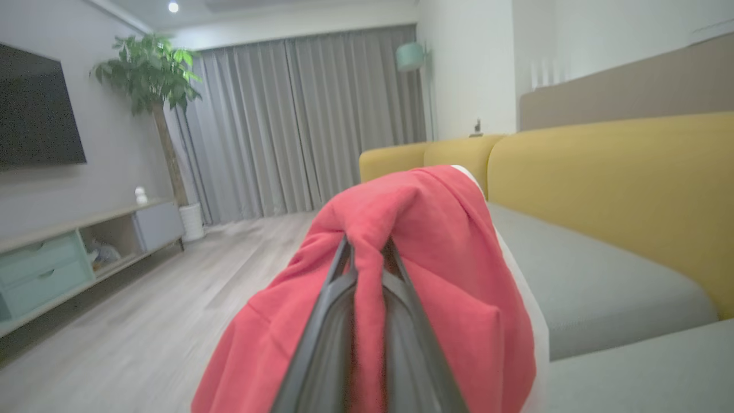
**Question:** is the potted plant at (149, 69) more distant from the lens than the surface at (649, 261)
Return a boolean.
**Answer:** true

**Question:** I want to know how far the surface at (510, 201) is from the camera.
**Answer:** roughly 1.35 meters

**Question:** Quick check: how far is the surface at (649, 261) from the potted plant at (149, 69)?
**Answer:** roughly 3.35 meters

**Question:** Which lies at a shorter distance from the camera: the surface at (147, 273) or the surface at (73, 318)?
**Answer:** the surface at (73, 318)

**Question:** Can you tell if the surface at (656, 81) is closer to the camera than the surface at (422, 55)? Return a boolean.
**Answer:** true

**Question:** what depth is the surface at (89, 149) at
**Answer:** roughly 2.06 meters

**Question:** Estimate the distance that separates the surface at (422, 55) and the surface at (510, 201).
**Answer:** roughly 2.26 meters

